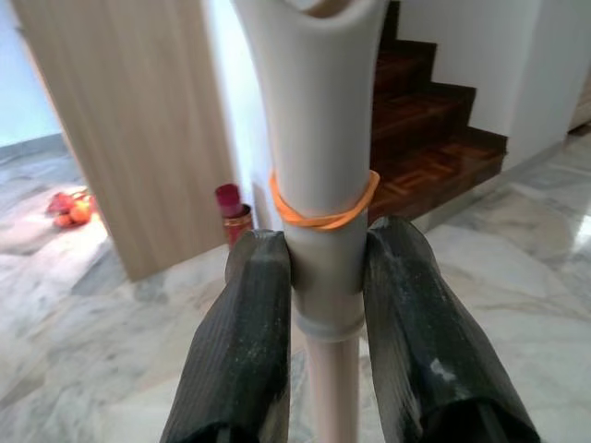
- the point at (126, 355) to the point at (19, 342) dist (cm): 36
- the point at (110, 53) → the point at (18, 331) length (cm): 90
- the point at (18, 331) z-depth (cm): 117
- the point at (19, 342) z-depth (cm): 114
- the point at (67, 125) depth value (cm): 104
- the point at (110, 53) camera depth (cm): 103
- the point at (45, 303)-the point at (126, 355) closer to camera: point at (126, 355)
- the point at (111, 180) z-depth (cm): 116
